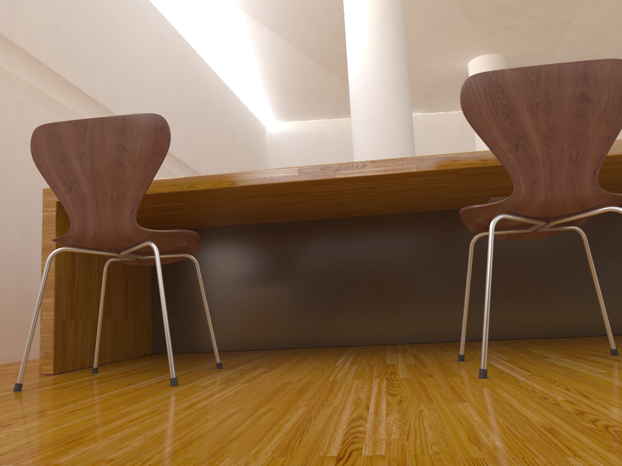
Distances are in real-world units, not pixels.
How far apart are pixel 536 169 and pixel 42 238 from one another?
1.50 m

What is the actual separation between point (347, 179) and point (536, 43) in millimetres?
5409

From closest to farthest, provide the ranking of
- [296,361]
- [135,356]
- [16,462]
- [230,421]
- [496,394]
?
[16,462]
[230,421]
[496,394]
[296,361]
[135,356]

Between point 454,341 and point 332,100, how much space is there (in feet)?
18.8

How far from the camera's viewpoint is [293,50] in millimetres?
6013

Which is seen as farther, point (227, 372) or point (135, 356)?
point (135, 356)

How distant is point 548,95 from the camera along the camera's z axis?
121 centimetres

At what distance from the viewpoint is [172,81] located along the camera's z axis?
4486 millimetres

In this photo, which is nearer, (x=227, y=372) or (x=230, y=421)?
(x=230, y=421)

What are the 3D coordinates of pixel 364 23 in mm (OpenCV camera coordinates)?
(365, -1440, 3697)

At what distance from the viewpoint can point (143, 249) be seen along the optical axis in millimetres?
1510

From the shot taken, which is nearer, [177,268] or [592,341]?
[592,341]

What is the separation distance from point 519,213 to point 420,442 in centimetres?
77

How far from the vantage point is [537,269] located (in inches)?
87.8

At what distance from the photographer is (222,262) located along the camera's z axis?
2.42m

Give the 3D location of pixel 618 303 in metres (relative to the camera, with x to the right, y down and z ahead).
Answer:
(1.24, 0.29, 2.17)

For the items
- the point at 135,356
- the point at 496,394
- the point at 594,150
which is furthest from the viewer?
the point at 135,356

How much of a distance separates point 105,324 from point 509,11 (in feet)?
16.7

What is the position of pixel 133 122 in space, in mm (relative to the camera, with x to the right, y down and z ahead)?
(-457, -285, 1391)

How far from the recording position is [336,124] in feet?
27.0

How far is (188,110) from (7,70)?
2.11 m

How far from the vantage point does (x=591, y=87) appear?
1.21 meters

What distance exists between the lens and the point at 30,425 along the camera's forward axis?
89 cm
